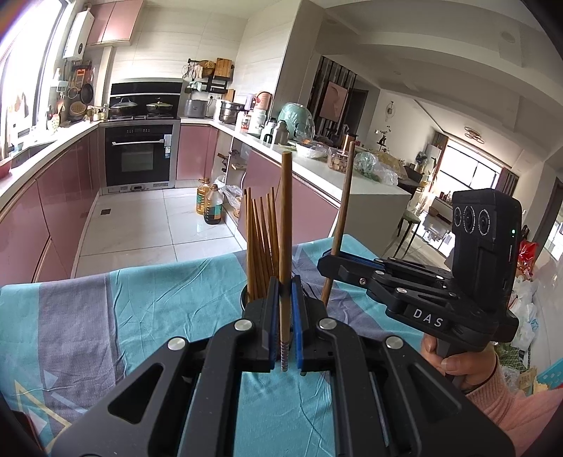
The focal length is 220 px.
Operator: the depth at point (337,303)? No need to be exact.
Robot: roughly 394mm
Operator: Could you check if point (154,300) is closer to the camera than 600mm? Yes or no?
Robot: yes
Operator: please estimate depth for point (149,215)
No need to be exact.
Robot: roughly 1721mm
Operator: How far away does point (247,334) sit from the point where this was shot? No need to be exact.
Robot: roughly 75mm
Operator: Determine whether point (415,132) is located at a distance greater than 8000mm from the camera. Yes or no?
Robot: no
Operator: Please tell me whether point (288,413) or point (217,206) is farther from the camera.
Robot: point (217,206)
